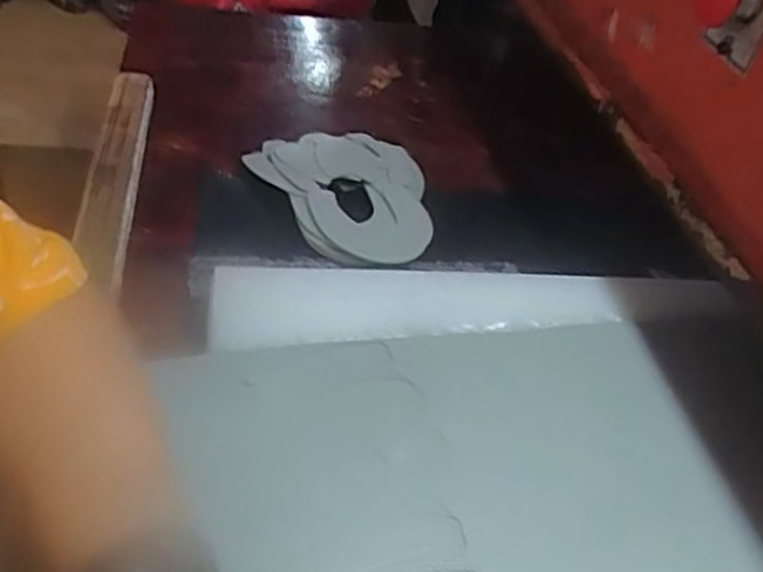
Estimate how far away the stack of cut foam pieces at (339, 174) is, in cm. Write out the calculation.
Edges: (248, 171), (421, 171)
Physical span ~ 14.6 cm
Span in pixels = 421 - 248 = 173 px
Focal length ~ 790 px
Distance = focal length * physical span / span in pixels = 790 * 14.6 / 173 = 66.7 cm
